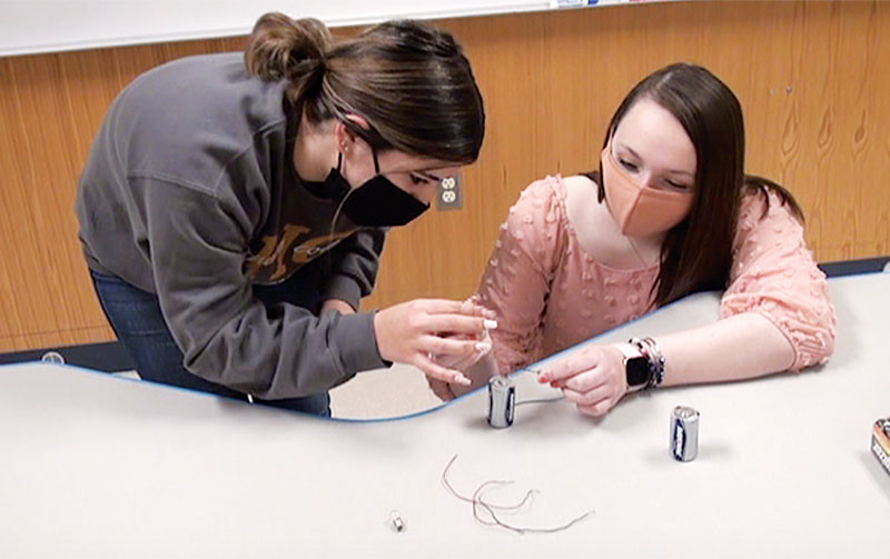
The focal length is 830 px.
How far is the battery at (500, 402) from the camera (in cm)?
103.9
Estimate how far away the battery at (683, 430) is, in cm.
96.3
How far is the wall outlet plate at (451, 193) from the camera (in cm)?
252.1
